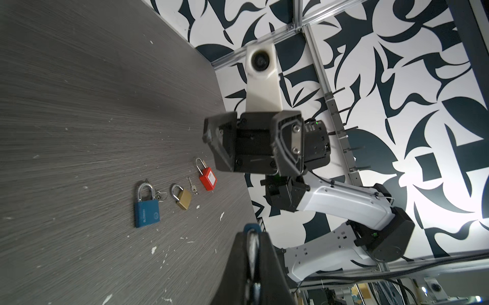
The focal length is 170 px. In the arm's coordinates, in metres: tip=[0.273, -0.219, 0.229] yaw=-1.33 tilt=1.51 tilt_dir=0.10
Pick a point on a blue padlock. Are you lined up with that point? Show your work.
Blue padlock: at (146, 209)
Going straight down, the gripper lands: below the picture
Gap right in the picture: about 0.056 m
Gap up in the picture: about 0.118 m
Picture right, in the arm's axes = (cos(yaw), sin(yaw)) = (cos(-1.33), sin(-1.33)) = (0.238, -0.971)
Picture up, in the arm's axes = (-sin(yaw), cos(yaw)) = (0.971, 0.238)
Move = gap right * picture right + gap up * picture up = 0.056 * (0.238, -0.971) + 0.118 * (0.971, 0.238) = (0.128, -0.026) m
Target = tip + move = (0.273, -0.219) + (0.128, -0.026) = (0.401, -0.245) m
Distance to move = sqrt(0.128^2 + (-0.026)^2) = 0.131 m
Lined up (within 0.02 m)? 0.131 >= 0.02, so no
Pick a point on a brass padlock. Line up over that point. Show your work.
Brass padlock: at (184, 198)
Going straight down, the gripper lands: below the picture
Gap right in the picture: about 0.122 m
Gap up in the picture: about 0.185 m
Picture right, in the arm's axes = (cos(yaw), sin(yaw)) = (cos(-1.33), sin(-1.33)) = (0.238, -0.971)
Picture up, in the arm's axes = (-sin(yaw), cos(yaw)) = (0.971, 0.238)
Move = gap right * picture right + gap up * picture up = 0.122 * (0.238, -0.971) + 0.185 * (0.971, 0.238) = (0.209, -0.074) m
Target = tip + move = (0.273, -0.219) + (0.209, -0.074) = (0.482, -0.293) m
Distance to move = sqrt(0.209^2 + (-0.074)^2) = 0.222 m
Already lined up (within 0.02 m)? 0.222 >= 0.02, so no
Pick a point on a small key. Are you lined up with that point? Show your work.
Small key: at (192, 185)
Going straight down, the gripper lands: below the picture
Gap right in the picture: about 0.139 m
Gap up in the picture: about 0.236 m
Picture right, in the arm's axes = (cos(yaw), sin(yaw)) = (cos(-1.33), sin(-1.33)) = (0.238, -0.971)
Picture up, in the arm's axes = (-sin(yaw), cos(yaw)) = (0.971, 0.238)
Move = gap right * picture right + gap up * picture up = 0.139 * (0.238, -0.971) + 0.236 * (0.971, 0.238) = (0.262, -0.079) m
Target = tip + move = (0.273, -0.219) + (0.262, -0.079) = (0.535, -0.298) m
Distance to move = sqrt(0.262^2 + (-0.079)^2) = 0.274 m
Lined up (within 0.02 m)? 0.274 >= 0.02, so no
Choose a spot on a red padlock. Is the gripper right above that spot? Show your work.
Red padlock: at (207, 178)
Going straight down, the gripper lands: below the picture
Gap right in the picture: about 0.162 m
Gap up in the picture: about 0.270 m
Picture right, in the arm's axes = (cos(yaw), sin(yaw)) = (cos(-1.33), sin(-1.33)) = (0.238, -0.971)
Picture up, in the arm's axes = (-sin(yaw), cos(yaw)) = (0.971, 0.238)
Move = gap right * picture right + gap up * picture up = 0.162 * (0.238, -0.971) + 0.270 * (0.971, 0.238) = (0.301, -0.093) m
Target = tip + move = (0.273, -0.219) + (0.301, -0.093) = (0.574, -0.312) m
Distance to move = sqrt(0.301^2 + (-0.093)^2) = 0.315 m
Lined up (within 0.02 m)? 0.315 >= 0.02, so no
